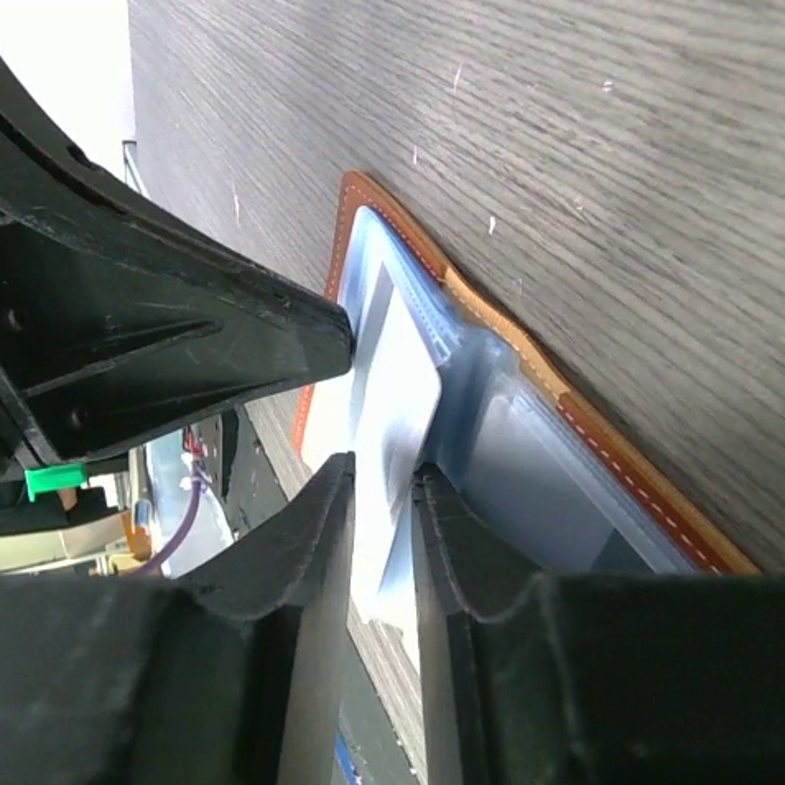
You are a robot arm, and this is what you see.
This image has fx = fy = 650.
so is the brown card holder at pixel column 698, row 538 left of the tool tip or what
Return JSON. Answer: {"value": false}
